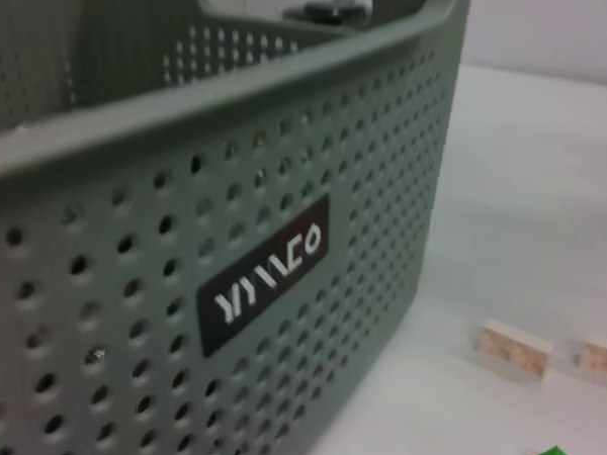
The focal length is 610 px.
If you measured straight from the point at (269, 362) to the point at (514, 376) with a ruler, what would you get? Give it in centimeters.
15.5

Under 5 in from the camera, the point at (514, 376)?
no

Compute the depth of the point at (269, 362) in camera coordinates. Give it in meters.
0.176

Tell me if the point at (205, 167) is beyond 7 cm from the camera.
yes

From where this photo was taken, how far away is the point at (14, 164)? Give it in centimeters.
8.9

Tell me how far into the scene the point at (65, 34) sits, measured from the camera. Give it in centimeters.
36.2

